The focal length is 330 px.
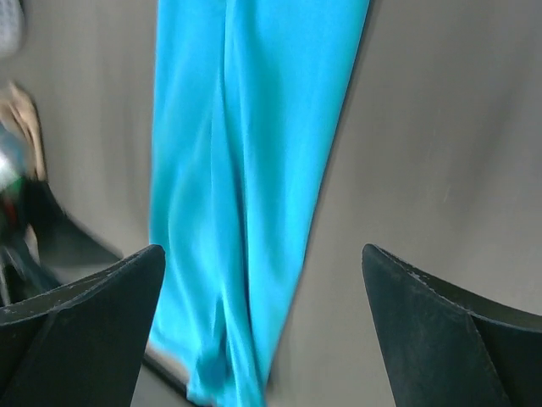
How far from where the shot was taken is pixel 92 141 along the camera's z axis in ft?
1.375

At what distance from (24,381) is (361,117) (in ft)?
0.702

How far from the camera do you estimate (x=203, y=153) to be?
12.05 inches

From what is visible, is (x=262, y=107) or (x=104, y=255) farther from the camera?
(x=104, y=255)

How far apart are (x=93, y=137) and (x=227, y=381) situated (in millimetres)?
331

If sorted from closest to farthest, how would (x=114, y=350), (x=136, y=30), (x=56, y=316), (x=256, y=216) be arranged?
(x=56, y=316), (x=114, y=350), (x=256, y=216), (x=136, y=30)

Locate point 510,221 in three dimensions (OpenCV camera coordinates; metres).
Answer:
(0.137, 0.009, 0.188)

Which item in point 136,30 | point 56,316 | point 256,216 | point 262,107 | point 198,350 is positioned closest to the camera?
point 56,316

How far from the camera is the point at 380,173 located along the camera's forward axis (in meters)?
0.224

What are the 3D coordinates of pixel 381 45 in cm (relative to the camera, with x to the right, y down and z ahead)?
(6.9, -10.0, 20.5)

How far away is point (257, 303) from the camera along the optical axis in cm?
29.9

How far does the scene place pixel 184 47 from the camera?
274 mm

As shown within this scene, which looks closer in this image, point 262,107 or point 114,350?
point 114,350

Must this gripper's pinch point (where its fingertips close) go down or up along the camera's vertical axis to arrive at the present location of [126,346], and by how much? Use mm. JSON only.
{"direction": "down", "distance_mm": 26}

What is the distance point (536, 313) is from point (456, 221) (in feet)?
0.219

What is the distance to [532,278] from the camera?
189 mm

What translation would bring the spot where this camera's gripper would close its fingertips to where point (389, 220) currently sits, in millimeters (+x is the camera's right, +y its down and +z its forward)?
(85, -11, 80)

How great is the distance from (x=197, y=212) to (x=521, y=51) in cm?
27.2

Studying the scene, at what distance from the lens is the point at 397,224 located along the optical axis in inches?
8.90

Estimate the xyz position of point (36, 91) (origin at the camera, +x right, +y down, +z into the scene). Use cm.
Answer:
(-33.8, -16.6, 47.4)

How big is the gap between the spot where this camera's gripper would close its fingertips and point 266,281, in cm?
14.7

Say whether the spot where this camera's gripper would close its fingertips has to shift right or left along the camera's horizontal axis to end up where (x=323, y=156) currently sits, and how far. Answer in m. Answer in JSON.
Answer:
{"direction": "right", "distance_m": 0.042}

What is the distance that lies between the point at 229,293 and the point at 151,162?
168 millimetres

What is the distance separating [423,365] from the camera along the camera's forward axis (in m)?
0.091

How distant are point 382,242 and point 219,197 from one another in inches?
5.49

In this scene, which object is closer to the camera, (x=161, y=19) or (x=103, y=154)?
(x=161, y=19)

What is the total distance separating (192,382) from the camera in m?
0.355
